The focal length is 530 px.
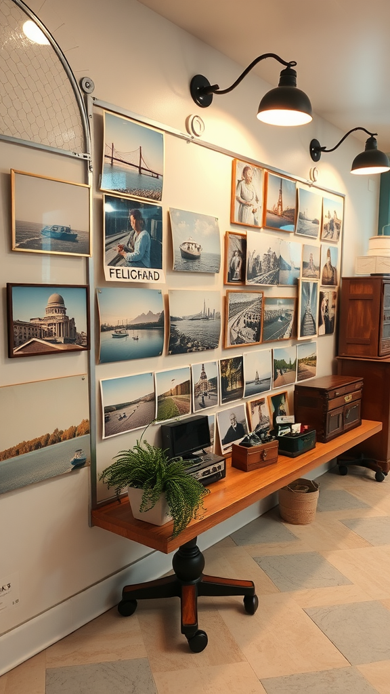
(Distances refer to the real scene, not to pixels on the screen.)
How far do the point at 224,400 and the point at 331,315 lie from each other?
1.71m

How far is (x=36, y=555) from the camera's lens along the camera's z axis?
2.16m

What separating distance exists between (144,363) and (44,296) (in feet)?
2.24

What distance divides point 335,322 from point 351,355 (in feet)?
1.03

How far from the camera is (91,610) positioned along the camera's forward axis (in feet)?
7.93

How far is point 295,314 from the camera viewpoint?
3.87 m

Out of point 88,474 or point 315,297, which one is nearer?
point 88,474

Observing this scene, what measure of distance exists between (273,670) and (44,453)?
4.20 ft

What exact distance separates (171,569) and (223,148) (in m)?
2.36

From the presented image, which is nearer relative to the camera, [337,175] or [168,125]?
[168,125]

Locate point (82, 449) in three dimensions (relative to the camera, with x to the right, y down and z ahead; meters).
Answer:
(-0.49, 0.45, 2.31)

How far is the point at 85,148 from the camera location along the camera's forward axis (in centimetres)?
221

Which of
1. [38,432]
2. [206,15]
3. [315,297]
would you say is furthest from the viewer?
[315,297]

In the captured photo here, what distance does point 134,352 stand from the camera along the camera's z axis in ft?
8.28

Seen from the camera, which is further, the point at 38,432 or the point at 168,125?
the point at 168,125

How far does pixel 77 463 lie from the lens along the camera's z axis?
2291 mm

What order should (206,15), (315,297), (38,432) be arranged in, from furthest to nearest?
(315,297)
(206,15)
(38,432)

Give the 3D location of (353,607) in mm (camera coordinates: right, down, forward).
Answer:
(778, 1275, 2576)

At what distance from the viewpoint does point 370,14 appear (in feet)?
8.35

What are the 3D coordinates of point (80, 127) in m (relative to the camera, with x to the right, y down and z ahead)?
(-0.48, -0.91, 2.19)

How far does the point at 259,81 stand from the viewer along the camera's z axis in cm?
329

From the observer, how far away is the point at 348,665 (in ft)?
7.12

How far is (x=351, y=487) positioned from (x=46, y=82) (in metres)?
3.54
